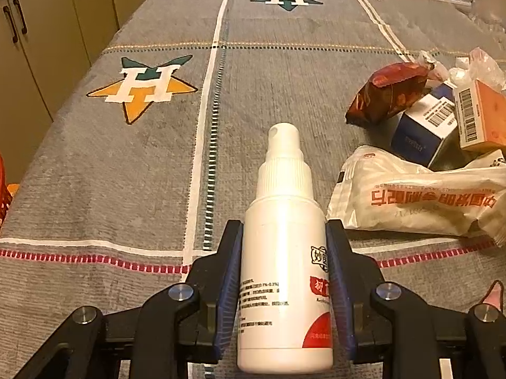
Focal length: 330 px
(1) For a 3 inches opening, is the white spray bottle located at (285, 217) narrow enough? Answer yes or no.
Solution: Yes.
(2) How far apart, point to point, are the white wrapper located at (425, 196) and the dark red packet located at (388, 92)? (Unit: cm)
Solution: Estimated: 7.1 centimeters.
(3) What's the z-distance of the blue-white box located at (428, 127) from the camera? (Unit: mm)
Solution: It's roughly 206 millimeters from the lens.
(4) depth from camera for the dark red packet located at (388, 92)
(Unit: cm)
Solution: 20.3 centimeters from the camera.
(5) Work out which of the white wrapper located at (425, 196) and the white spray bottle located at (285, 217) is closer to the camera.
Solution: The white spray bottle, it seems.
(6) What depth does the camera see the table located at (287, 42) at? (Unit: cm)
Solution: Approximately 34.8 centimeters.
